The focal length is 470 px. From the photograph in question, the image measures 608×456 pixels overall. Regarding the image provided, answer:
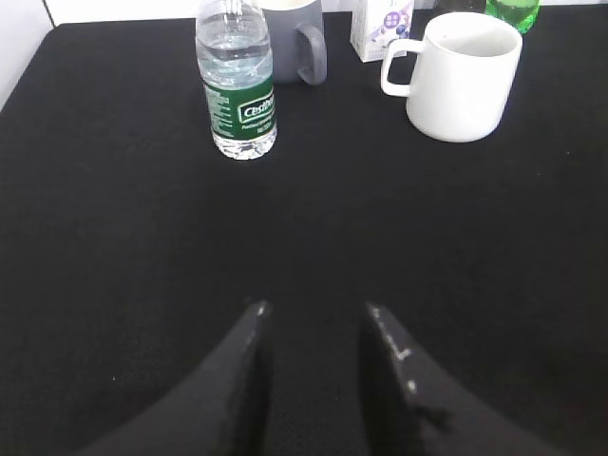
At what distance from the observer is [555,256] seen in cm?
34.7

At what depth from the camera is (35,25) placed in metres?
0.560

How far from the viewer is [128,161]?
16.34 inches

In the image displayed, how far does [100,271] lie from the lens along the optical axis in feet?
1.103

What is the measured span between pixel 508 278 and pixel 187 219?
24.3 centimetres

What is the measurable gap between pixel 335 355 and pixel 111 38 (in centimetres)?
47.0

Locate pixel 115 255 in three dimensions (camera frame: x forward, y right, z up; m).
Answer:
(0.346, -0.139, -0.031)

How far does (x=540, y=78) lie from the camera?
0.510 m

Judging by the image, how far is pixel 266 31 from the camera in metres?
0.361

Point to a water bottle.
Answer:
(237, 85)

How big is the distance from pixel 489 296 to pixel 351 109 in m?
0.233

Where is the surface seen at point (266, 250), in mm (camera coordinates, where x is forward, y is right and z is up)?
(349, -28, -28)

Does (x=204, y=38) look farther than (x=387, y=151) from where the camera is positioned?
No

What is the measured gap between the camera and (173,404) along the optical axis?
0.072 metres

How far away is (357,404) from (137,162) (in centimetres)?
27.5

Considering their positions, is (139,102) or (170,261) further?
(139,102)

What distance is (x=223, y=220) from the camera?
0.369m

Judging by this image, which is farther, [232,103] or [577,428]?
[232,103]
